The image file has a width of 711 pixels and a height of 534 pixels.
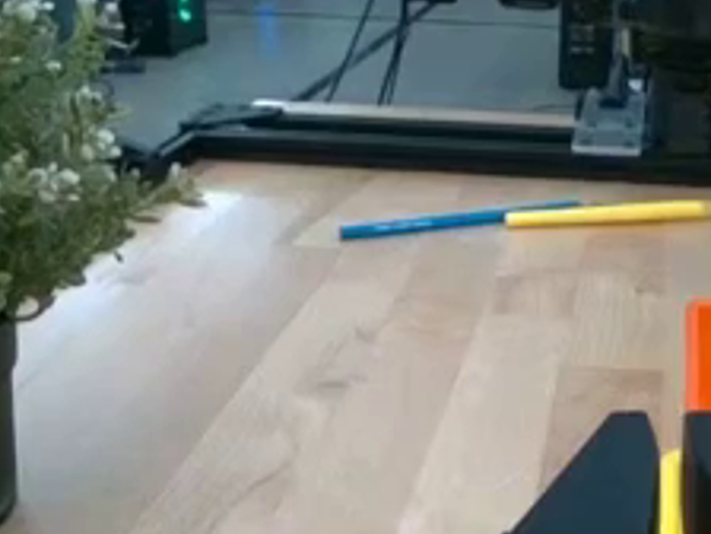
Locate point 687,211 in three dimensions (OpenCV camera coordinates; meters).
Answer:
(0.217, -0.037, 0.651)

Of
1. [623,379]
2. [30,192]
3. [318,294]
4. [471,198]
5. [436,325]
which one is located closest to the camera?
[30,192]

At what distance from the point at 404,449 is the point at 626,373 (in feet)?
0.387

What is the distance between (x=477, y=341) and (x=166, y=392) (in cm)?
14.6

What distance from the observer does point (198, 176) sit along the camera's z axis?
77.6 cm

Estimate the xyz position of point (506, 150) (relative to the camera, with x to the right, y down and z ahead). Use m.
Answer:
(0.112, -0.086, 0.756)

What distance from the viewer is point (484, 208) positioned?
0.687 meters

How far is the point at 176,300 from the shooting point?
22.67 inches

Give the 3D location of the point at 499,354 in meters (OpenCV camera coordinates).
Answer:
(0.071, 0.042, 0.497)

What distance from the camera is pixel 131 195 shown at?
362 mm

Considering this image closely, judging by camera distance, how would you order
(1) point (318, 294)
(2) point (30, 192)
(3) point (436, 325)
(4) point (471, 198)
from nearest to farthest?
1. (2) point (30, 192)
2. (3) point (436, 325)
3. (1) point (318, 294)
4. (4) point (471, 198)

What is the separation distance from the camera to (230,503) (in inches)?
15.80

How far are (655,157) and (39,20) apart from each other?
501mm

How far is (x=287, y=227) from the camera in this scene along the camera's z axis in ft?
2.200

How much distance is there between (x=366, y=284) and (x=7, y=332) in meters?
0.251

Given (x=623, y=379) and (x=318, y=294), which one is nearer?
(x=623, y=379)

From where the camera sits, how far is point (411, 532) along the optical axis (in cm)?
37.5

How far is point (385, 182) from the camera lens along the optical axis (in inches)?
29.36

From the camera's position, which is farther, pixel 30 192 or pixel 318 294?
pixel 318 294

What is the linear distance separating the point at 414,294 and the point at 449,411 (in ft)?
0.417

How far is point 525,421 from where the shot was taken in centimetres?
43.9

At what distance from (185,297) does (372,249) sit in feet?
0.375
